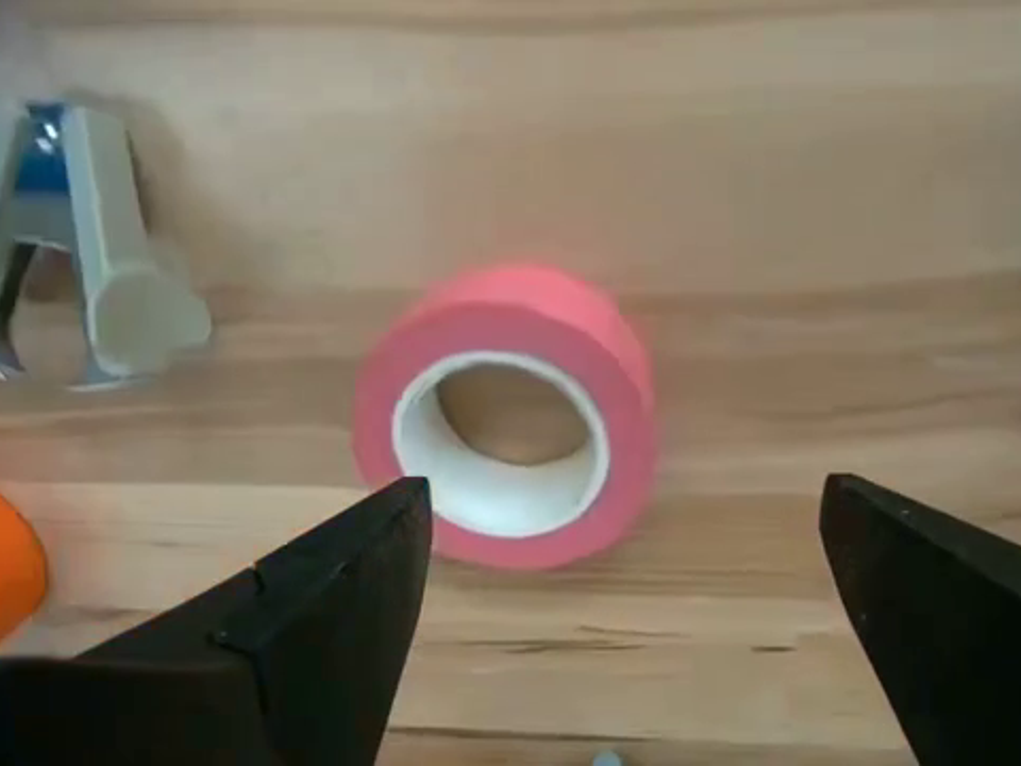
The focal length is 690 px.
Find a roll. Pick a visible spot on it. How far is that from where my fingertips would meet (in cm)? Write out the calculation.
Where the fingertips would meet: pixel (642, 498), depth ≈ 10.9 cm
Roll: pixel (528, 518), depth ≈ 16.7 cm
Forward = object depth - fingertip depth = 16.7 - 10.9 = 5.8 cm
Right of the fingertips ≈ -2.2 cm
Down from the fingertips ≈ 1.5 cm
Total distance = sqrt(forward^2 + right^2 + down^2) = sqrt(5.8^2 + (-2.2)^2 + 1.5^2) = 6.4 cm
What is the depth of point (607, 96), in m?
0.133
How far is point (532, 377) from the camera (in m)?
0.162
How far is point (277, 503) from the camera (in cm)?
18.7
